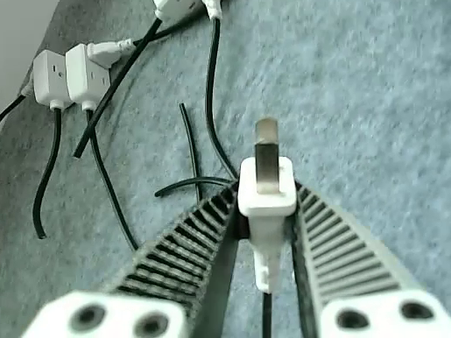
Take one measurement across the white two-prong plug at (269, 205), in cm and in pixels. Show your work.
True span ≈ 1.6 cm
Opposite edges: (238, 205), (295, 205)
Apparent span = 295 - 238 = 57 px
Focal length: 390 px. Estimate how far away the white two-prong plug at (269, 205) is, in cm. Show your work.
Distance from the camera = focal length · true span / apparent span = 390 · 1.6 / 57 = 10.9 cm
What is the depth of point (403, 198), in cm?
18.8
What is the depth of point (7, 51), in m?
0.403
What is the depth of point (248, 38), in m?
0.262
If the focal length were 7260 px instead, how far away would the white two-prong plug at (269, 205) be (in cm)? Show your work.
Distance from the camera = focal length · true span / apparent span = 7260 · 1.6 / 57 = 203.8 cm
